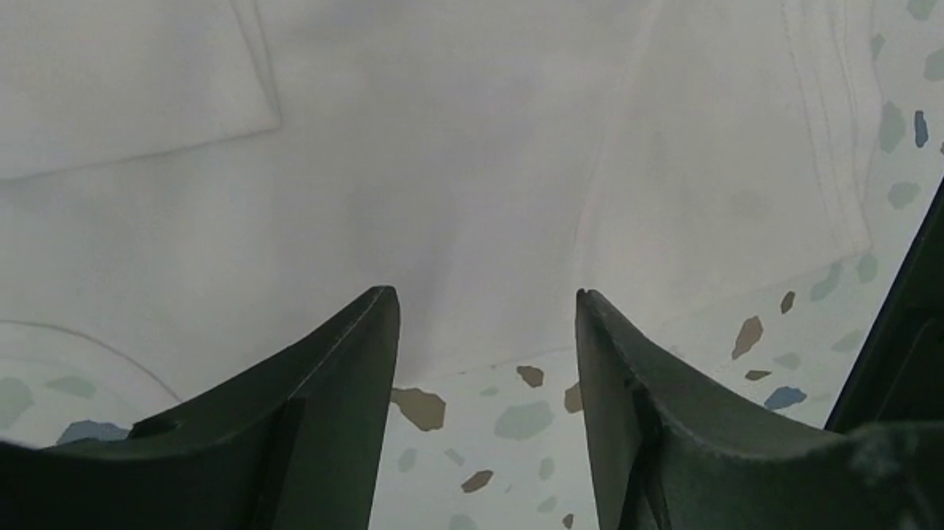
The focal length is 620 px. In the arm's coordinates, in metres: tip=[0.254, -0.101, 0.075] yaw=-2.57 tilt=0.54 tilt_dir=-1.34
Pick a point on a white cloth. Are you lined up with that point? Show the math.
White cloth: at (129, 61)
Spot straight below the gripper: (453, 204)
Error right in the picture ≈ -0.090 m
Error up in the picture ≈ 0.050 m
Picture right, in the arm's axes = (cos(yaw), sin(yaw)) = (cos(-2.57), sin(-2.57)) = (-0.841, -0.541)
Picture up, in the arm's axes = (-sin(yaw), cos(yaw)) = (0.541, -0.841)
Move = error right × picture right + error up × picture up = -0.090 × (-0.841, -0.541) + 0.050 × (0.541, -0.841) = (0.103, 0.007) m
Goal = tip + move = (0.254, -0.101) + (0.103, 0.007) = (0.357, -0.094) m
Distance to move = √(0.103² + 0.007²) = 0.103 m
Lined up (within 0.02 m)? 0.103 ≥ 0.02, so no
